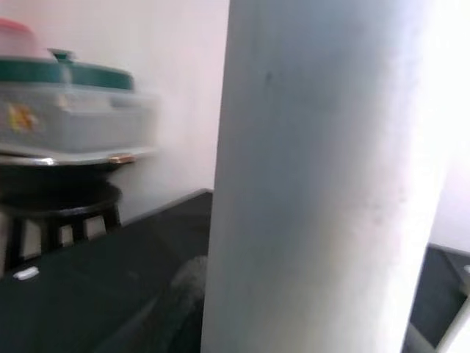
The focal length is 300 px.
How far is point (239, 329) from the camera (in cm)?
6.1
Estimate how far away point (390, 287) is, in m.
0.055
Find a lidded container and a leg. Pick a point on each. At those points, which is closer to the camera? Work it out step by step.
Lidded container: at (73, 118), depth: about 62.5 cm
Leg: at (316, 184), depth: about 5.2 cm
Comparison: 5.2 < 62.5
Closer to the camera: leg
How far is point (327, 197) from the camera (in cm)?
5.2
